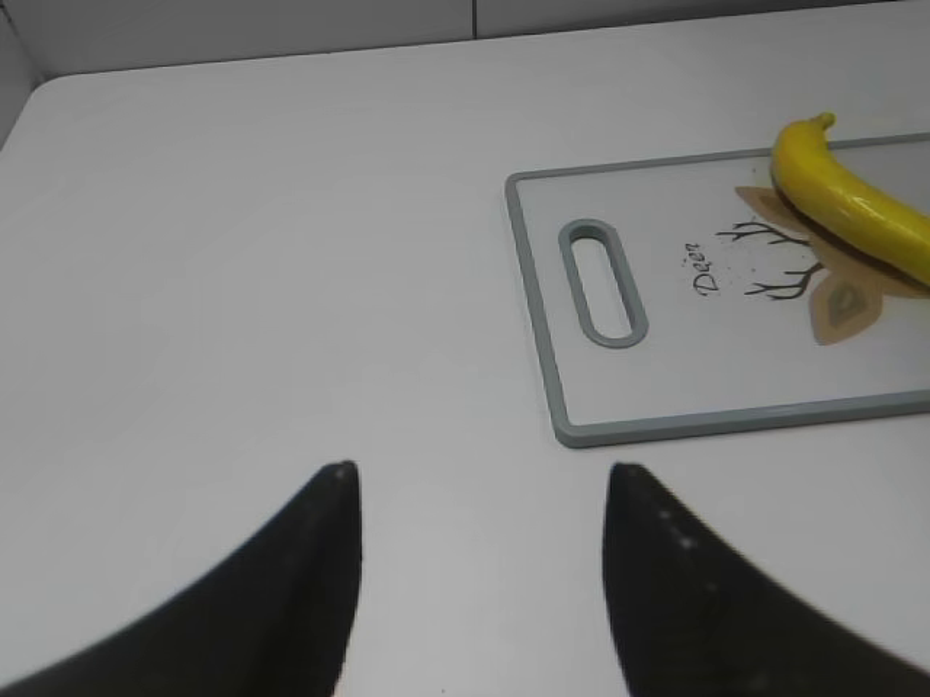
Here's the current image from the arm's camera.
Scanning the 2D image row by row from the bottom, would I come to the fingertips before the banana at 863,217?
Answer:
yes
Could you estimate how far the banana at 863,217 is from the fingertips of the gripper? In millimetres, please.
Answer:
roughly 404mm
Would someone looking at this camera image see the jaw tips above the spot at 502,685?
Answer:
yes
